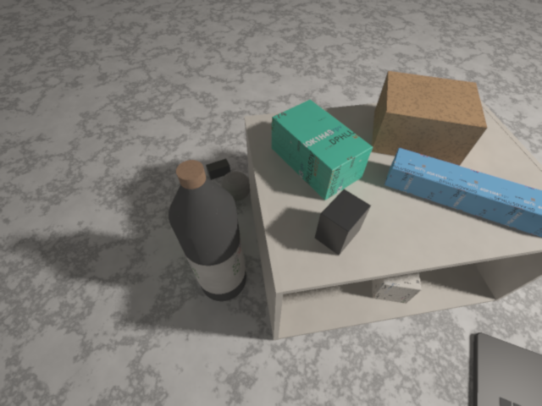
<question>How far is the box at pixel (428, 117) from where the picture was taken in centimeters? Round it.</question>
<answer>around 40 cm</answer>
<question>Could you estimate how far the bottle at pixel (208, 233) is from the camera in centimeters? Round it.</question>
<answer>around 38 cm</answer>
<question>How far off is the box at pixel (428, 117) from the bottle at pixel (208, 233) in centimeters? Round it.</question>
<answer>around 32 cm</answer>
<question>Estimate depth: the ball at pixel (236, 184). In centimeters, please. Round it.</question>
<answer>around 65 cm</answer>
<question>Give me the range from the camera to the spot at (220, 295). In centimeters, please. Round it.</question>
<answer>around 54 cm</answer>
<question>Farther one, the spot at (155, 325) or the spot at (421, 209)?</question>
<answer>the spot at (155, 325)</answer>
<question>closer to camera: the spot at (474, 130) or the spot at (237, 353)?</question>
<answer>the spot at (474, 130)</answer>
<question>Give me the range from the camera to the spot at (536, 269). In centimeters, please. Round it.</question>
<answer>around 47 cm</answer>
